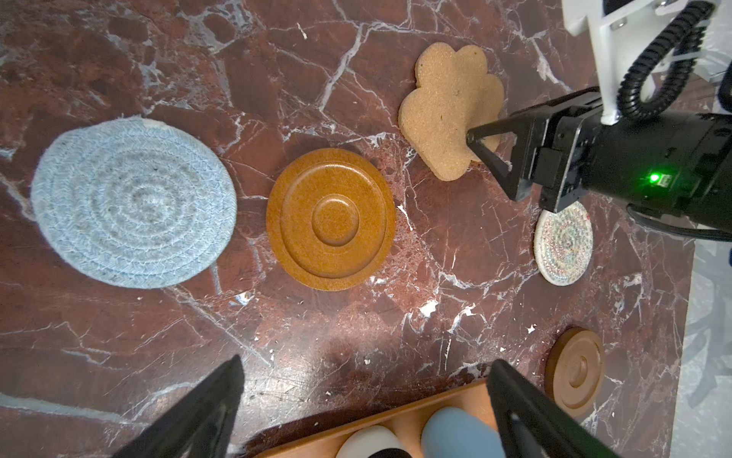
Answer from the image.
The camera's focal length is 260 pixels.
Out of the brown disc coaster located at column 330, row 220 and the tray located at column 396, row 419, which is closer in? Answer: The brown disc coaster.
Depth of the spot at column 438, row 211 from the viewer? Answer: 10.2 inches.
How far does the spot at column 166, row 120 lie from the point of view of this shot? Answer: 7.0 inches.
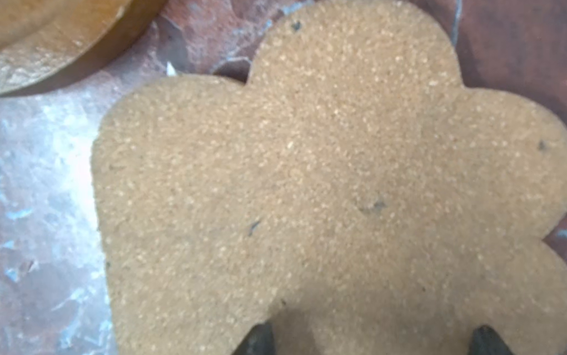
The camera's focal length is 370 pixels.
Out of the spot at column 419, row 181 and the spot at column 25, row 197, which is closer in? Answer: The spot at column 419, row 181.
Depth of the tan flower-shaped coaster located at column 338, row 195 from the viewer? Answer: 3.8 inches.
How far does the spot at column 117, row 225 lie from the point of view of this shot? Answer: 4.3 inches.
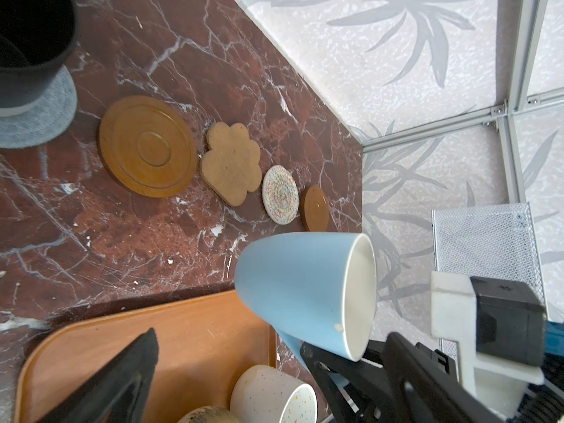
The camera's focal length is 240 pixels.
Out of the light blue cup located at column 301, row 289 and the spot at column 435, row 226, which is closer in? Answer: The light blue cup located at column 301, row 289.
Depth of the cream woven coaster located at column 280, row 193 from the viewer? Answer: 17.9 inches.
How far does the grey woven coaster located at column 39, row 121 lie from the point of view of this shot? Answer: 7.7 inches.
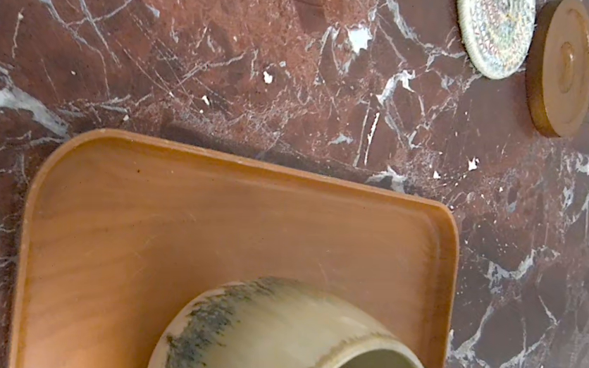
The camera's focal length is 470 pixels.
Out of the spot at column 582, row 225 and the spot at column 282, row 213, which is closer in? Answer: The spot at column 282, row 213.
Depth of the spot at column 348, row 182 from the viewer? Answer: 11.3 inches.
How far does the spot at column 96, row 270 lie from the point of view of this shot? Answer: 7.2 inches.
